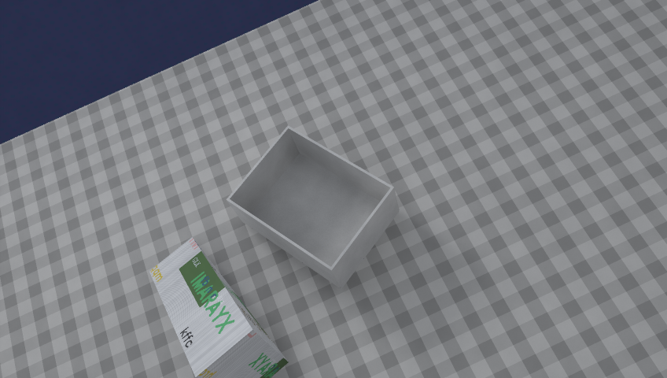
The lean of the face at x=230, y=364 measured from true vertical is 0 deg.
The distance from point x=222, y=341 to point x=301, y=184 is 17.7 cm.
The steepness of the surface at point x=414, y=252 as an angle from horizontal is 0 deg.
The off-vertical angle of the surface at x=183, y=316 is 55 deg.
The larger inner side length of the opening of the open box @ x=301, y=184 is 10.1 cm.
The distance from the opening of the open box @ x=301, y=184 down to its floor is 4.1 cm.
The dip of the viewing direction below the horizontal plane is 62 deg.
